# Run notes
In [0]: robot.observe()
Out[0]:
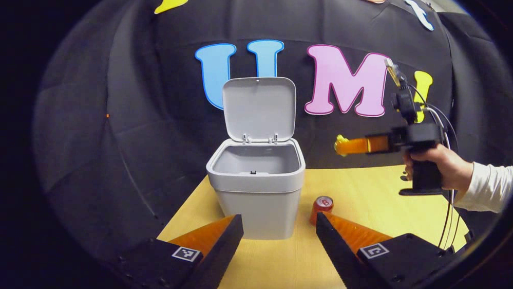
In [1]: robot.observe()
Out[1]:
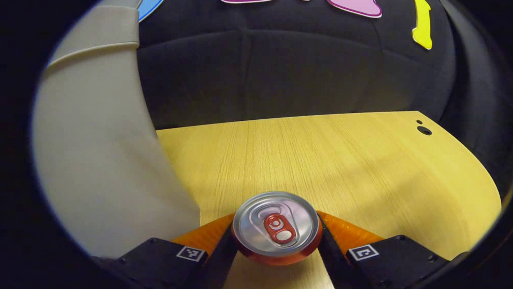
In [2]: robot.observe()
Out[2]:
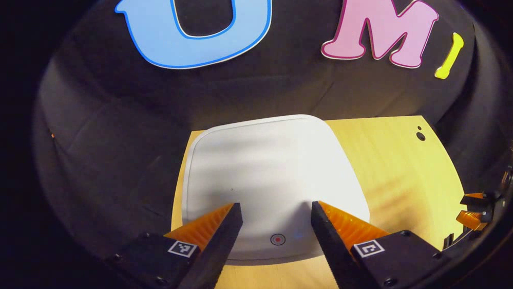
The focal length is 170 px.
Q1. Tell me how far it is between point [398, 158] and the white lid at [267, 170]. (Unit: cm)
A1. 57.1 cm

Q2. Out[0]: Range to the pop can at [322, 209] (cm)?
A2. 41.4 cm

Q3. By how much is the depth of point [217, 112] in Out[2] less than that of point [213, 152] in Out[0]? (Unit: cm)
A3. 27.5 cm

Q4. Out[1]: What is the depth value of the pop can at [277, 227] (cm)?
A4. 10.1 cm

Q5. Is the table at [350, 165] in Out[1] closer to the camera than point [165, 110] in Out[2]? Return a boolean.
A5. true

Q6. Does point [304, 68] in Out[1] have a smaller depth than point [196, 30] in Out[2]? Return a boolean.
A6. false

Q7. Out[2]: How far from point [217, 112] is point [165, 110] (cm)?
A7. 16.8 cm

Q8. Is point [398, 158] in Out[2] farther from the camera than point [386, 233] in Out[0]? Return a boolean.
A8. true

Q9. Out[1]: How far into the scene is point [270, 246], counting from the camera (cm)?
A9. 9.1 cm

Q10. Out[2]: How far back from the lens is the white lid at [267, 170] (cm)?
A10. 20.0 cm

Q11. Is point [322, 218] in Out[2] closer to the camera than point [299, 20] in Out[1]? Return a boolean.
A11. true

